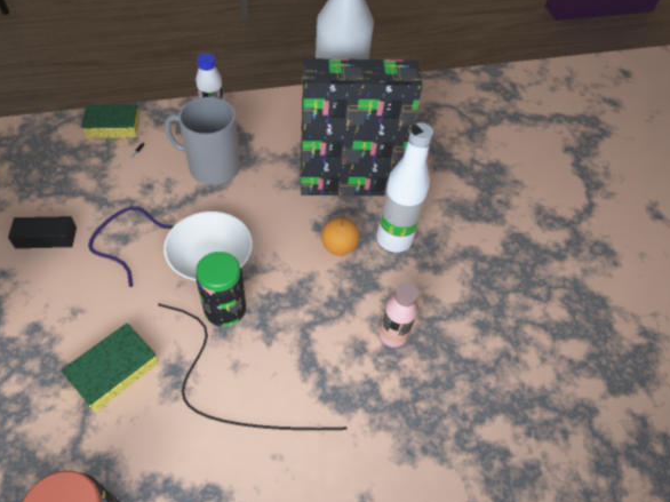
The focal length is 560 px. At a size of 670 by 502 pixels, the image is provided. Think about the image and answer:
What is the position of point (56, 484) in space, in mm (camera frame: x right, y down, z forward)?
(-282, 236, 553)

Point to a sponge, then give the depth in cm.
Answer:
(110, 120), 102.1 cm

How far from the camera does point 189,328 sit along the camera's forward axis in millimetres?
817

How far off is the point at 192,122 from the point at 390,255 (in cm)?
40.5

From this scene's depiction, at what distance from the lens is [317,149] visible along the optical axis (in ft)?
2.95

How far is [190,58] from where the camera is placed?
2.17 metres

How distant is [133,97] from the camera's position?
2015 millimetres

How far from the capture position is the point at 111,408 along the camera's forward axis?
73.8 centimetres

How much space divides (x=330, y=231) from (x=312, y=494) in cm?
38.2

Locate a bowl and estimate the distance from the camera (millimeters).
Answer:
[205,240], 909 millimeters

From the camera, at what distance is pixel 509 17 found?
2468mm

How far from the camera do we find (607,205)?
40.18 inches

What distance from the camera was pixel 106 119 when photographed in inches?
40.26

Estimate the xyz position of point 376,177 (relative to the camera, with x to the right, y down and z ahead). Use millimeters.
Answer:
(69, -122, 959)
